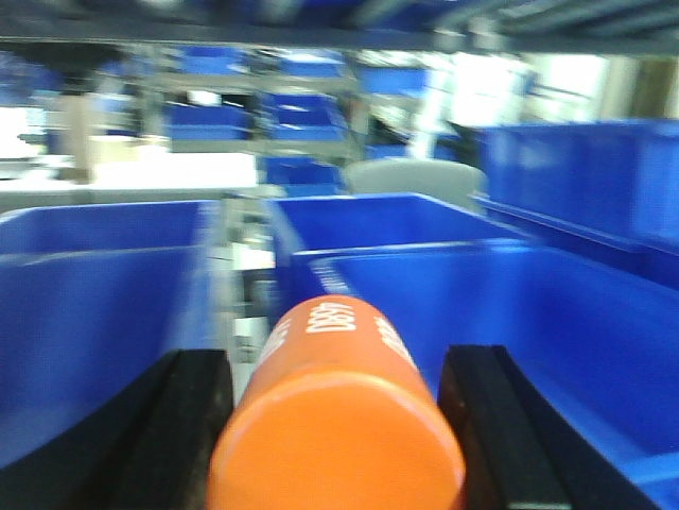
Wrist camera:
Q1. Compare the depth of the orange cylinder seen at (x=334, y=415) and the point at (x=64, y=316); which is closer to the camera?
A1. The orange cylinder seen at (x=334, y=415).

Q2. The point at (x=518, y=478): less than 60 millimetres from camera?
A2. No.

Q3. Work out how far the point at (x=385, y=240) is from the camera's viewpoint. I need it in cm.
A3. 106.7 centimetres.

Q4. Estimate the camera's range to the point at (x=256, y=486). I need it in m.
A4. 0.094 metres.

